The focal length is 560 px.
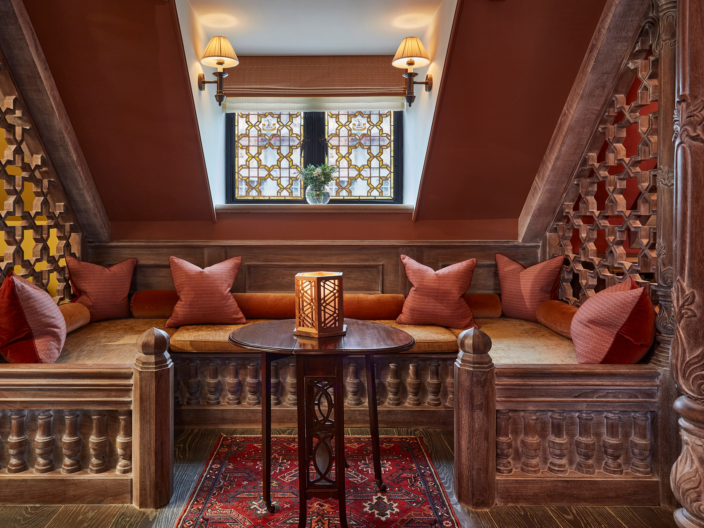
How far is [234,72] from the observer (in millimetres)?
3844

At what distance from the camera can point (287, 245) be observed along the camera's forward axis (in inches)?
154

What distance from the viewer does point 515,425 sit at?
2323 millimetres

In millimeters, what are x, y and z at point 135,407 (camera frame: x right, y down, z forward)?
(-862, 570, 2150)

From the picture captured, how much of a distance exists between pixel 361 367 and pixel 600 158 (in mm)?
1933

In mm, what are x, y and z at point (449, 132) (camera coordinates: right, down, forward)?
(590, -803, 3462)

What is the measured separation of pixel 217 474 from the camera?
2490 millimetres

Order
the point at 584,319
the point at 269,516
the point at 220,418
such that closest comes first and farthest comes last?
the point at 269,516 → the point at 584,319 → the point at 220,418

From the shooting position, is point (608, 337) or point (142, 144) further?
point (142, 144)

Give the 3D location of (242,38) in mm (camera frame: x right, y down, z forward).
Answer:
(-718, -1478, 3596)

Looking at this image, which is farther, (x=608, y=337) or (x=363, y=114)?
(x=363, y=114)

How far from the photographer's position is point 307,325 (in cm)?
223

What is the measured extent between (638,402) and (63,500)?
233 cm

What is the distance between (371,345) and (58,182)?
2.36m

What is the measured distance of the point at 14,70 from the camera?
271 cm

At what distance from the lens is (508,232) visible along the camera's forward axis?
4.04 m

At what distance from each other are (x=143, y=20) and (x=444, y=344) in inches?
91.2

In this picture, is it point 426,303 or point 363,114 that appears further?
point 363,114

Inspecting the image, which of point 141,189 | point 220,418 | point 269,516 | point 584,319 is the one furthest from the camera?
point 141,189

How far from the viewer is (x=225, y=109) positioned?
3.95 meters

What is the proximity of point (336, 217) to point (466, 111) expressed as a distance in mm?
1166

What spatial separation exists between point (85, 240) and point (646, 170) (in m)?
3.45

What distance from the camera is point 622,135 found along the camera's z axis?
3.01 m
